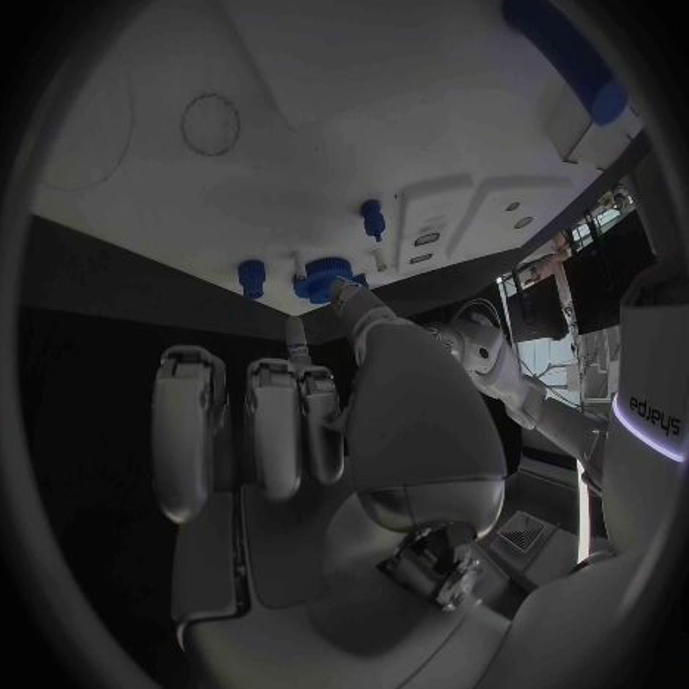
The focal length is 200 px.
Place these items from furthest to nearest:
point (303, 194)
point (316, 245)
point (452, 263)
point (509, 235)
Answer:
point (452, 263) → point (509, 235) → point (316, 245) → point (303, 194)

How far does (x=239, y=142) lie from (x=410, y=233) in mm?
134

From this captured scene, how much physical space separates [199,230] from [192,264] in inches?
1.34

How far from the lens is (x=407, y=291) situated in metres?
0.35

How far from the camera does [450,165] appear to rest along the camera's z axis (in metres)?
0.09

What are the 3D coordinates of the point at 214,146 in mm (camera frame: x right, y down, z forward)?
(-52, -64, 53)

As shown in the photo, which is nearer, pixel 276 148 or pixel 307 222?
pixel 276 148

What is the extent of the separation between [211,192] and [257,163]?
0.086 feet

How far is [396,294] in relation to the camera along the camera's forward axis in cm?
34.8

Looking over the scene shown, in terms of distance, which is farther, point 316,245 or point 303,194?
point 316,245

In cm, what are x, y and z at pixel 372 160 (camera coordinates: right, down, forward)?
(1.5, -7.7, 8.6)

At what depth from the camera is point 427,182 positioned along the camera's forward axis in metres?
0.11

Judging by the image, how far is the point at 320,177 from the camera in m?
0.09

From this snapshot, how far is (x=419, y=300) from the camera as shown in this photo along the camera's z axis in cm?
44.8

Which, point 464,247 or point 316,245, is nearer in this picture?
point 316,245

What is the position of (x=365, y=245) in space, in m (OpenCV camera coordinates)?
(0.019, -0.071, 0.168)

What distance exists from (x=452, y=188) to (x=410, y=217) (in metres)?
0.03

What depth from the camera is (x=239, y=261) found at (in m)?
0.13

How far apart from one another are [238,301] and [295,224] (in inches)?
4.73

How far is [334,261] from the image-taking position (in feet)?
0.56

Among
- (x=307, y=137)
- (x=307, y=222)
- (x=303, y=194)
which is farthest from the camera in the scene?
(x=307, y=222)

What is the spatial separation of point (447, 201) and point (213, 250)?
0.16 meters

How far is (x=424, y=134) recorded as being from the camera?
2.86 inches
